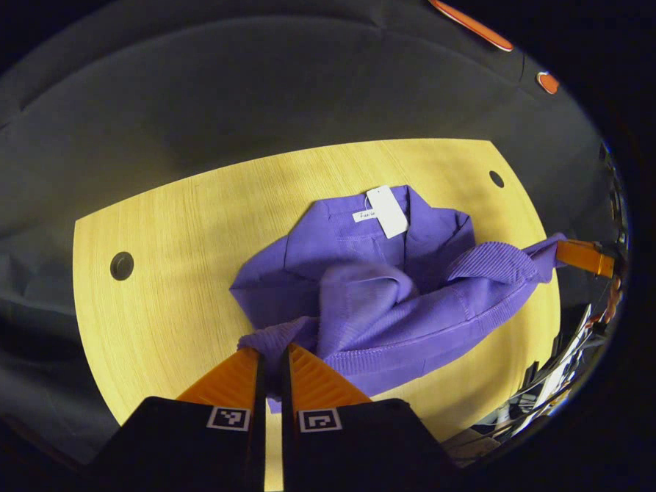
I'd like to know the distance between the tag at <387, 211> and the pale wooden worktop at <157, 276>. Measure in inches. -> 16.5
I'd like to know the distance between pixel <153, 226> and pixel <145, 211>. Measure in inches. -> 1.8
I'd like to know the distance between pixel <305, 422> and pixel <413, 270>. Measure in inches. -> 12.9
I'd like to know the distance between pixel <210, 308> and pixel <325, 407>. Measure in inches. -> 12.7
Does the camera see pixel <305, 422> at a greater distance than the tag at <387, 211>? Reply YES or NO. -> NO
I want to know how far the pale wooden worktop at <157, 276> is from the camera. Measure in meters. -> 0.331
